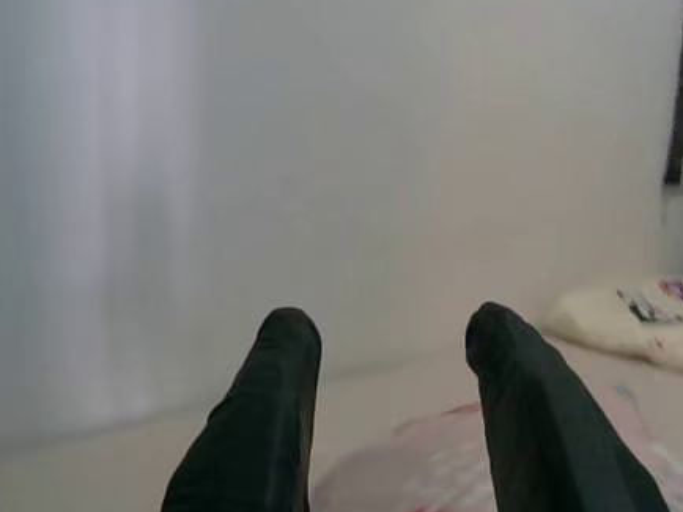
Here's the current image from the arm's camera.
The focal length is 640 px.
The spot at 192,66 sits 33.8 inches from the camera.
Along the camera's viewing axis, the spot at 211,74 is 34.3 inches out.
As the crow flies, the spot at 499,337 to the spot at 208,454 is 1.8 inches.
